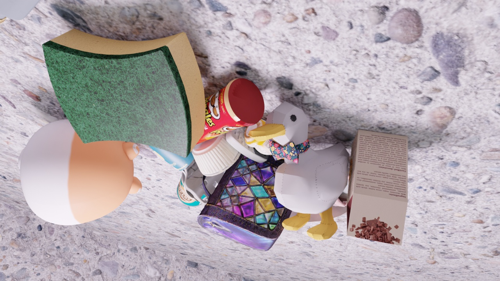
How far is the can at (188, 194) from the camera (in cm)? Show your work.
Endpoints: (176, 193), (211, 193)
Real size ≈ 10.1 cm
Apparent size = 211 - 176 = 35 px
Focal length ≈ 360 px
Distance = focal length * real size / apparent size = 360 * 10.1 / 35 = 103.9 cm
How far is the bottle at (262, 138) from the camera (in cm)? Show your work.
Endpoints: (244, 136), (272, 154)
Real size ≈ 7.0 cm
Apparent size = sqrt((272 - 244)^2 + (154 - 136)^2) = 33 px
Distance = focal length * real size / apparent size = 360 * 7.0 / 33 = 76.4 cm
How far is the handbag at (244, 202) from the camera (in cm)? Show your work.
Endpoints: (272, 157), (231, 239)
Real size ≈ 21.7 cm
Apparent size = sqrt((272 - 231)^2 + (239 - 157)^2) = 92 px
Distance = focal length * real size / apparent size = 360 * 21.7 / 92 = 84.9 cm
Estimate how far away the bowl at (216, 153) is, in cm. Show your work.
Endpoints: (199, 170), (240, 153)
Real size ≈ 9.9 cm
Apparent size = sqrt((240 - 199)^2 + (170 - 153)^2) = 44 px
Distance = focal length * real size / apparent size = 360 * 9.9 / 44 = 81.0 cm
